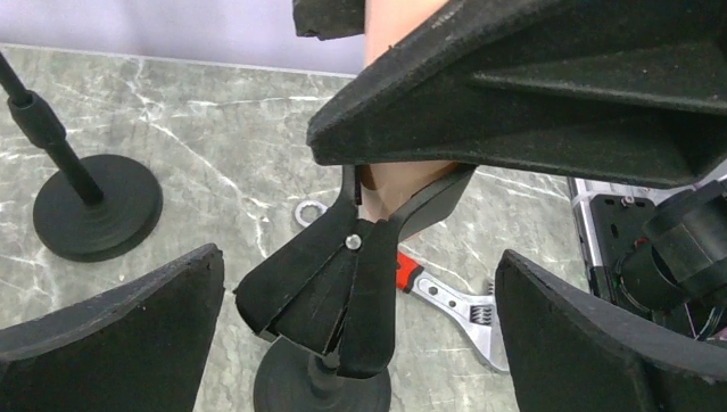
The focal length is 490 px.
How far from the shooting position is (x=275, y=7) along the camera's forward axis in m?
0.552

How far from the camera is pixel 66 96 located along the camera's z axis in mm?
533

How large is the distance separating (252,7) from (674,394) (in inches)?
22.64

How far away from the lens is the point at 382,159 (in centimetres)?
10.3

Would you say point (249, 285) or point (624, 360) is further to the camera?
point (249, 285)

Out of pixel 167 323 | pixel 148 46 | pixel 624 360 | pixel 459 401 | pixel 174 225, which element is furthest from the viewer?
pixel 148 46

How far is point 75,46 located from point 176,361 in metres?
0.628

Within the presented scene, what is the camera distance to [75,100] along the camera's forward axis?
53.1 cm

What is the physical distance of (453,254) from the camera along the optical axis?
47.8 centimetres

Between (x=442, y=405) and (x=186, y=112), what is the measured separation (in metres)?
0.393

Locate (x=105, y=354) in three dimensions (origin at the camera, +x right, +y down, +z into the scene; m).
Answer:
(-0.043, 0.025, 0.082)

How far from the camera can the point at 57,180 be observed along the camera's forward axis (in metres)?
0.462

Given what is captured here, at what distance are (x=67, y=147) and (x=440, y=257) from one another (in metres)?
0.334

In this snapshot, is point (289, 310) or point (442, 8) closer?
point (442, 8)

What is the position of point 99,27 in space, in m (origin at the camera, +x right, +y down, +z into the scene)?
(-0.312, -0.211, 0.584)

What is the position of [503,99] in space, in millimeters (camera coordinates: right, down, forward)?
(26, -20, 90)

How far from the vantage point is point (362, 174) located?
0.424 ft

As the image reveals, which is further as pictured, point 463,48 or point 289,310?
point 289,310

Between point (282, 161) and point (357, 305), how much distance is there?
0.412 meters

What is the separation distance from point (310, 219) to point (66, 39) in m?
0.391

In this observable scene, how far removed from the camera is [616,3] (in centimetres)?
7.3

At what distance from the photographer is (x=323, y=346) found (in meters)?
0.119

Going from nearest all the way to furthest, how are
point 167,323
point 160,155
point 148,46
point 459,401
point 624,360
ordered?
point 624,360, point 167,323, point 459,401, point 160,155, point 148,46
